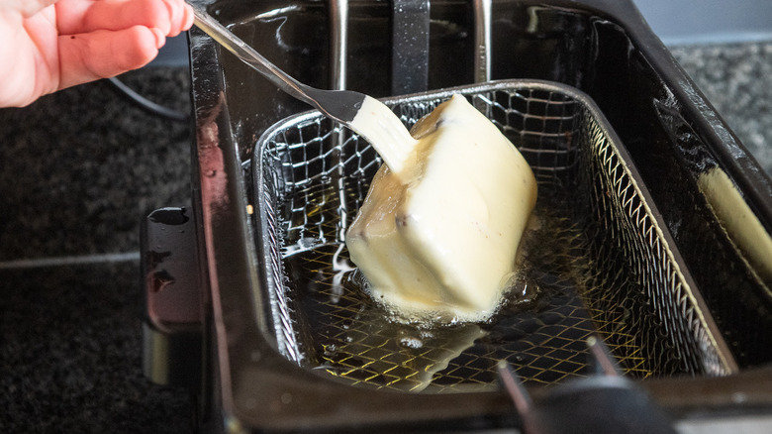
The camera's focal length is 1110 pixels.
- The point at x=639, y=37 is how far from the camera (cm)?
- 49.1 centimetres
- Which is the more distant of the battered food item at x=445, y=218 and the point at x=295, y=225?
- The point at x=295, y=225
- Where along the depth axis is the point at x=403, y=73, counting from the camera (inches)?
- 20.4 inches
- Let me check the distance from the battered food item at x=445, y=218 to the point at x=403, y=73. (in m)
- 0.116 metres
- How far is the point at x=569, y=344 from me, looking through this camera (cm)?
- 43.5 centimetres
